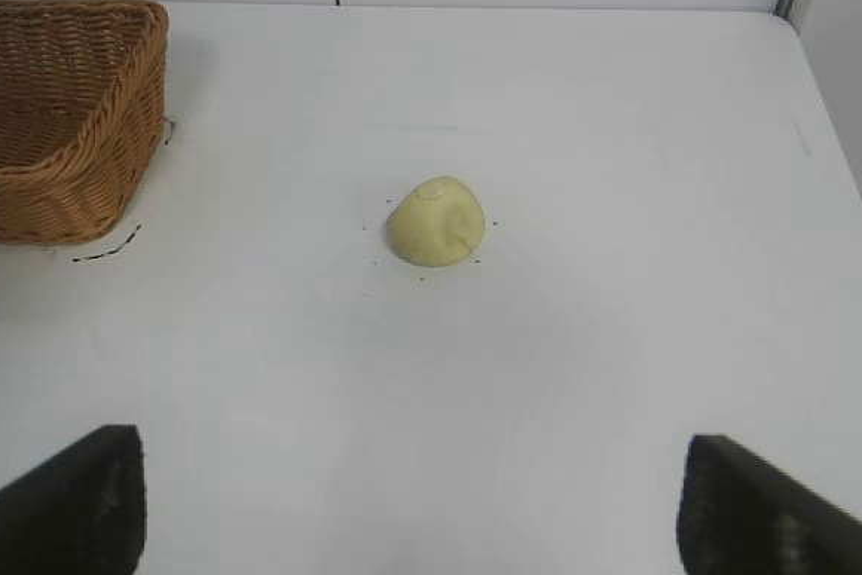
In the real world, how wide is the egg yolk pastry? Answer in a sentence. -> The breadth of the egg yolk pastry is about 59 mm.
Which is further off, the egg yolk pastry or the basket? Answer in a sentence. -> Of the egg yolk pastry and the basket, the more remote from the camera is the basket.
